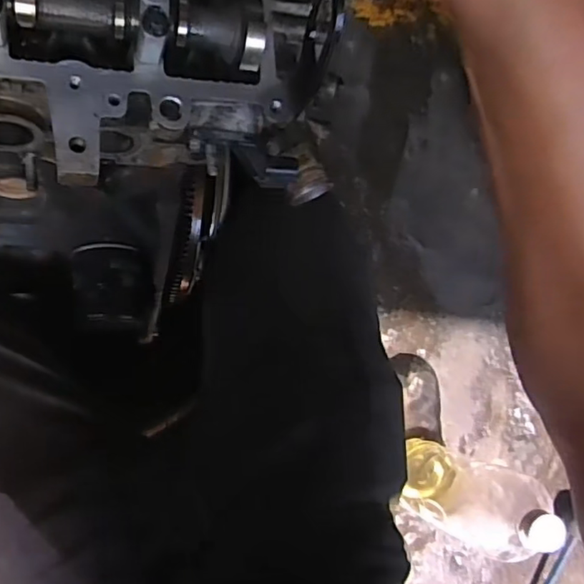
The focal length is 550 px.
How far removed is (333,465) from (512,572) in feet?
2.044

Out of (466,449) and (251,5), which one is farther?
(466,449)

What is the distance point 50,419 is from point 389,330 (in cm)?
57.2

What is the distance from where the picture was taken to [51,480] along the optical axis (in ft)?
1.324

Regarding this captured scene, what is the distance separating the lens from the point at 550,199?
0.256 m

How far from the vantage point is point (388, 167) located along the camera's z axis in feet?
2.889

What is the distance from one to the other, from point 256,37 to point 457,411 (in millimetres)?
725

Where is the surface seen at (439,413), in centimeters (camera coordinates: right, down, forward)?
(22.3, 19.9, 89.3)

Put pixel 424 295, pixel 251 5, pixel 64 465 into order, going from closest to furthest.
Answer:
pixel 251 5, pixel 64 465, pixel 424 295

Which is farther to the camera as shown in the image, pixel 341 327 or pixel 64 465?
pixel 341 327

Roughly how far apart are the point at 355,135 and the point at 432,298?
27.1cm

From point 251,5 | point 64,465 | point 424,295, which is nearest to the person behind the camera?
point 251,5

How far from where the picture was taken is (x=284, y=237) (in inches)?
20.49

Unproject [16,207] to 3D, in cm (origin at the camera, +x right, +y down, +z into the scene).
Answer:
(-25.2, -7.4, 48.3)

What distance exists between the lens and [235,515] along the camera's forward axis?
44.0cm

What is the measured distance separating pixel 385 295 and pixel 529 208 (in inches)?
23.74

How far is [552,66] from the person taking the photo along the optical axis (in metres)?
0.230

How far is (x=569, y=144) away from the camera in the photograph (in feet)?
0.796

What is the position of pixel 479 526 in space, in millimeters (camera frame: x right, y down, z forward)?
(219, 286, 672)

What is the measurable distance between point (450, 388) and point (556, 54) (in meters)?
0.724

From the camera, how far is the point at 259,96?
33.5 centimetres

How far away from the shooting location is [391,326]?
883 millimetres
